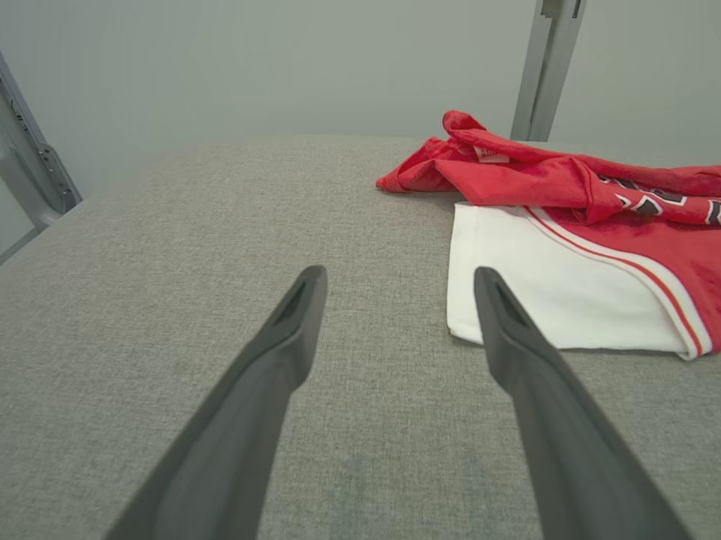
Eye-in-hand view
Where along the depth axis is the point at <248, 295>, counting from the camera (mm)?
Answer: 230
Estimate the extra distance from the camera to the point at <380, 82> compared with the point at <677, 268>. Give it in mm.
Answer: 464
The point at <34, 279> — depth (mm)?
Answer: 265
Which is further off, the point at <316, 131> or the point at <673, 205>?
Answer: point at <316, 131>
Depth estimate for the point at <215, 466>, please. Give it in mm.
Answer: 59
